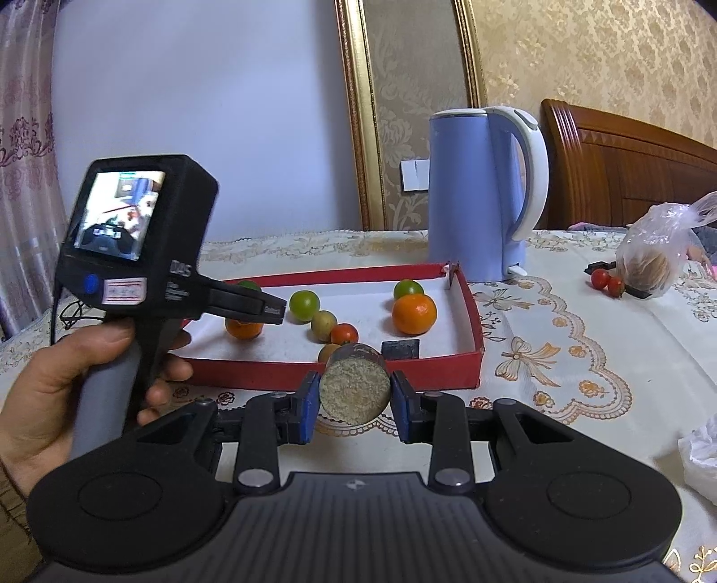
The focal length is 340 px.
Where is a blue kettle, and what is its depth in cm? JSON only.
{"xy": [481, 217], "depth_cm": 39.6}
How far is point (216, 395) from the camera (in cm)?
27.3
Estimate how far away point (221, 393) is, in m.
0.273
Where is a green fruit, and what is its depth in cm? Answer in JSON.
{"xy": [304, 304], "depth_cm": 36.3}
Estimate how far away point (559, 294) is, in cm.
36.7
